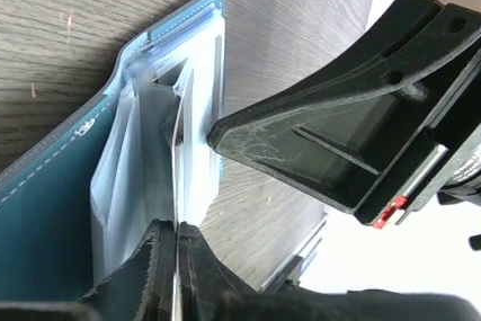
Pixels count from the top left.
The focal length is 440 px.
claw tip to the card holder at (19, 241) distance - 0.053 metres.
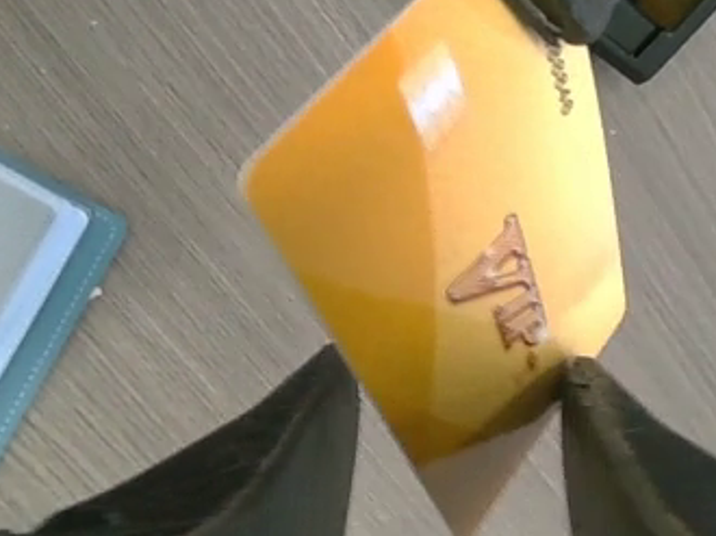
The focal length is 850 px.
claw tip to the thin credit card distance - 0.049 metres.
